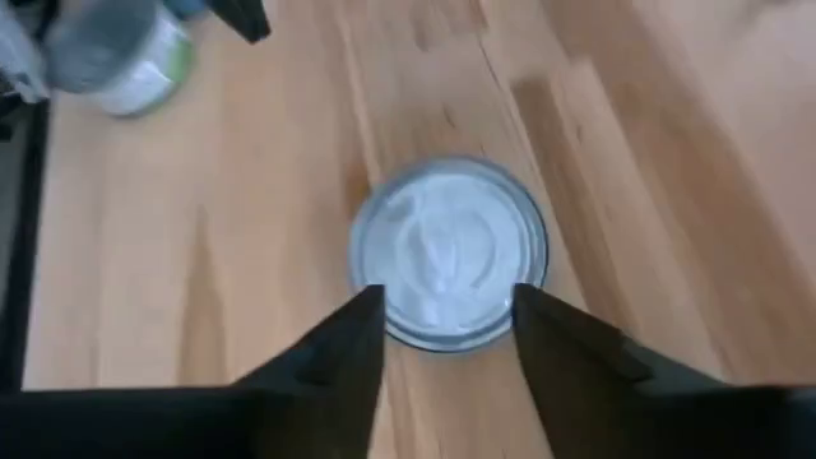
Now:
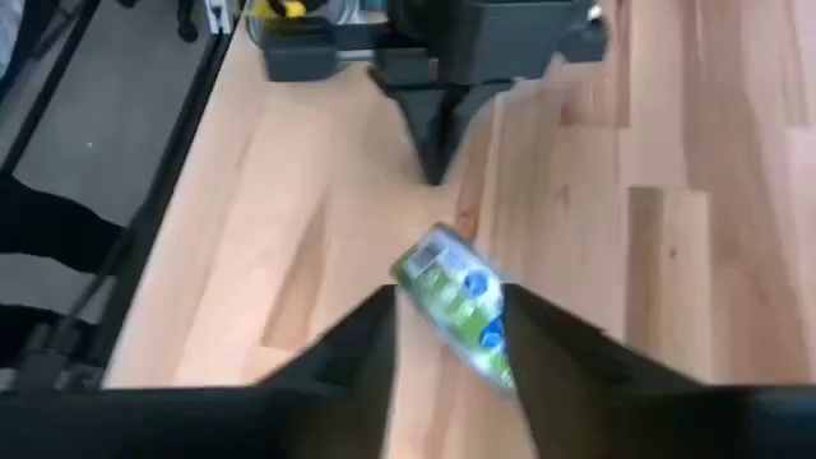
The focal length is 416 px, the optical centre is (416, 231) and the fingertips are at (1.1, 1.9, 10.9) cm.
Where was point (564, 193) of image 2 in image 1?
[447, 118]
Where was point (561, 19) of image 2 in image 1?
out of view
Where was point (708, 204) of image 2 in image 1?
[594, 69]
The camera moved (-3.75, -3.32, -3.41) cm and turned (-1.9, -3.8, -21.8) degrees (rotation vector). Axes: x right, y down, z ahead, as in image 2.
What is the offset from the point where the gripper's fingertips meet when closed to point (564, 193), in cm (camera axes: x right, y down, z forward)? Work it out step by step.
Match in image 1: (447, 118)
Lens distortion: small
With the camera's turn undone = (447, 118) rotated by (1.9, 3.8, 21.8) degrees = (518, 127)
Parallax in y = 127 − 193 = -66 px
Pixels from centre = 127 − 231 = -104 px
Depth = (focal length × move down − pixels from centre × move ahead) / parallax = (416 × (-3.32) − (-104) × (-3.41)) / (-66) = (-1381.12 − 354.64) / (-66) = -1735.76 / (-66) = 26.3 cm
Right of the camera = (x − centre x) × depth / focal length = (564 − 416) × 26.3 / 416 = 9.4 cm
Down from the camera = (y − centre y) × depth / focal length = (193 − 231) × 26.3 / 416 = -2.4 cm
Offset = (right, down, depth) − fingertips = (9.4, -2.4, 26.3) − (1.1, 1.9, 10.9) = (8.3, -4.3, 15.4) cm
Is that point where the fingertips would close? no
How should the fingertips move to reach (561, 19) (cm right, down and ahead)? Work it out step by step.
Match in image 1: out of view, so can't triangulate
Estimated depth ≈ 15.3 cm
Right of the camera = (x − centre x) × depth / focal length = (561 − 416) × 15.3 / 416 = 5.3 cm
Down from the camera = (y − centre y) × depth / focal length = (19 − 231) × 15.3 / 416 = -7.8 cm
Offset = (right, down, depth) − fingertips = (5.3, -7.8, 15.3) − (1.1, 1.9, 10.9) = (4.2, -9.7, 4.4) cm
Is that point where the fingertips would close? no
